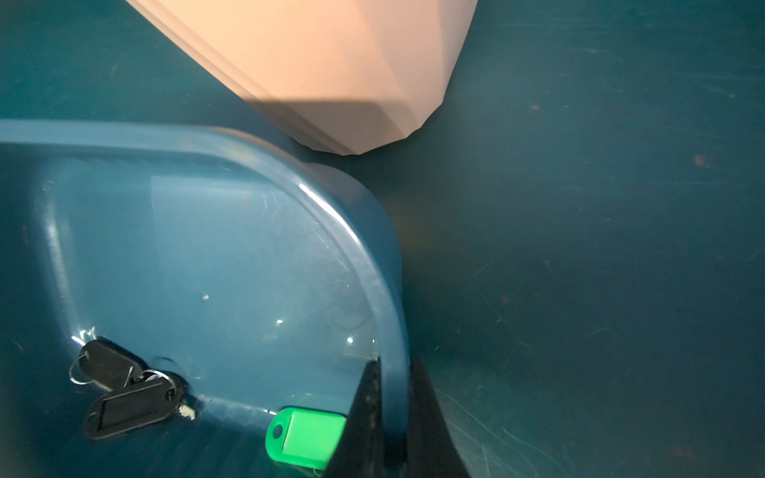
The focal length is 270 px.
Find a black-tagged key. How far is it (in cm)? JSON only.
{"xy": [136, 405], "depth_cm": 15.6}
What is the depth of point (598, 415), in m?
0.136
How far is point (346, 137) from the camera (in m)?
0.167
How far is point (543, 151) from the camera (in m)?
0.180
